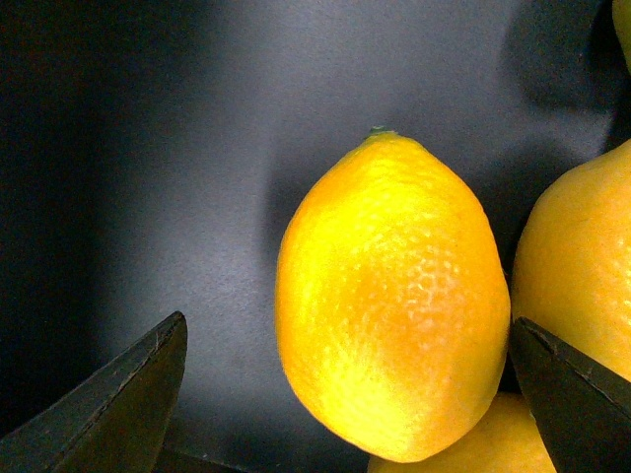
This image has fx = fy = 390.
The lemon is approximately 6.7 centimetres in width.
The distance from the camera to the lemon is 8.1 centimetres.
